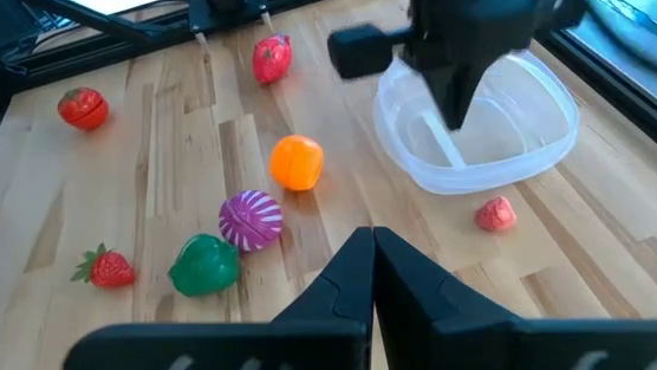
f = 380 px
Looking at this photo, what's the depth of the point at (59,54)?
24.5 inches from the camera.
From where the camera is, is the strawberry located at (109,267) the more distant one compared to the red tomato located at (82,108)?
No.
Given the point at (117,136) and the point at (265,166), return the one closer to the camera.
The point at (265,166) is nearer.
Guess how far the point at (583,279) is from the lens.
Roughly 11.3 inches from the viewpoint.
